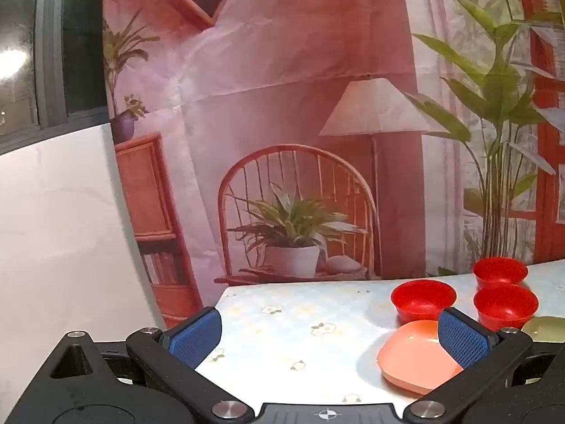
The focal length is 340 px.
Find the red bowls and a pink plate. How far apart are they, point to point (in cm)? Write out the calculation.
Red bowls: at (423, 299), depth ≈ 61.2 cm
Pink plate: at (413, 358), depth ≈ 48.7 cm
Gap in the image plane ≈ 8.3 cm
Depth gap = 61.2 - 48.7 = 12.5 cm
Total distance = √(gap in the image plane² + depth gap²) = √(8.3² + 12.5²) = 15.0 cm
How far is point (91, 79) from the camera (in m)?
0.930
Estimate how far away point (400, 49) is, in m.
0.640
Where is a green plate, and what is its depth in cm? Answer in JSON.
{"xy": [554, 329], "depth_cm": 45.0}
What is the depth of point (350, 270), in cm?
85.4
